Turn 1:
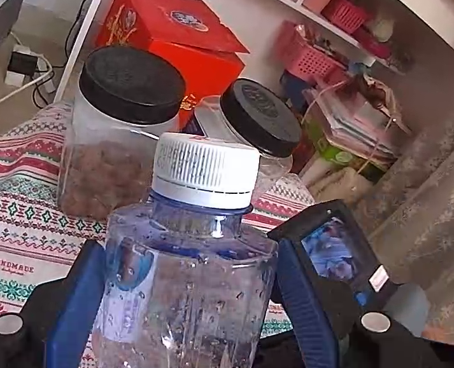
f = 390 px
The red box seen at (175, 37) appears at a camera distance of 79.5 centimetres.
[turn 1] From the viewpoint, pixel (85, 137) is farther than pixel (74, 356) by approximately 22.6 centimetres.
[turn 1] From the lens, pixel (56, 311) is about 8.0 centimetres away.
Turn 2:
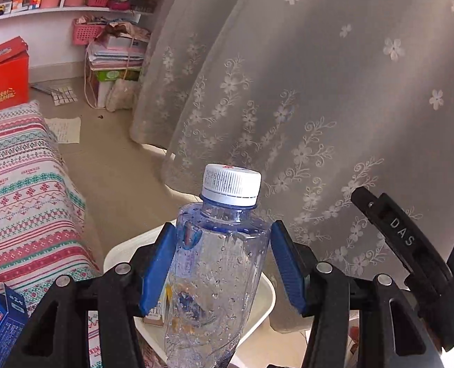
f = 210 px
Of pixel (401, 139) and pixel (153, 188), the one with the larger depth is pixel (153, 188).
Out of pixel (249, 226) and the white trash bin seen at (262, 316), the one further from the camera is the white trash bin seen at (262, 316).
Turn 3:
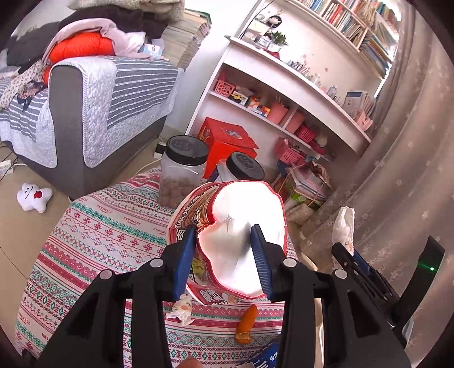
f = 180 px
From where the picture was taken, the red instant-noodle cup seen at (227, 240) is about 11.6 centimetres away.
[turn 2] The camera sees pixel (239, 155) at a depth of 56.5 centimetres.
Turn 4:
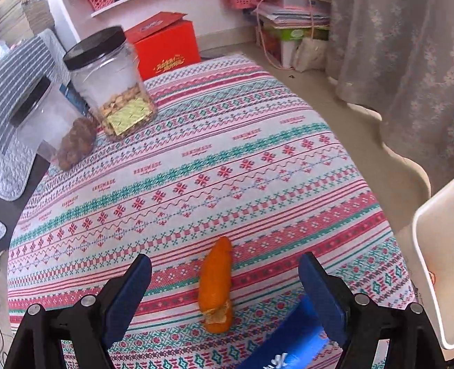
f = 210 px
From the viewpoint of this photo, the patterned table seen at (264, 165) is 25.1 centimetres away.
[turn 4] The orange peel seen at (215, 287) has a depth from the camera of 16.7 centimetres.
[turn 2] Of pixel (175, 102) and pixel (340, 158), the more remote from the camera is pixel (175, 102).
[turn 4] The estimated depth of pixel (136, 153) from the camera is 28.4 centimetres.
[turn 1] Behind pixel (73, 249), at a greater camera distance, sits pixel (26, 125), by 9.2 centimetres.
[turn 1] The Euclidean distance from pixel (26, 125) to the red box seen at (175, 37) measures 45.3 centimetres.
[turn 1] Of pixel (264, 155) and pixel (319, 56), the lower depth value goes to pixel (264, 155).
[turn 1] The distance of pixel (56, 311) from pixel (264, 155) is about 30.1 centimetres.
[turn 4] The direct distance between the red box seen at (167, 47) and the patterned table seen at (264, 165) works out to 63.9 centimetres.
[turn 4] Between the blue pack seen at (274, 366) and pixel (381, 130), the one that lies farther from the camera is pixel (381, 130).
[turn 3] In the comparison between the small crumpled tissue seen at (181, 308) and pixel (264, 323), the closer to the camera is the small crumpled tissue seen at (181, 308).
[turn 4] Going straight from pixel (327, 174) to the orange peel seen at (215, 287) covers 17.7 centimetres.
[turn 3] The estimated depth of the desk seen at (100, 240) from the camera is 25.8 centimetres.
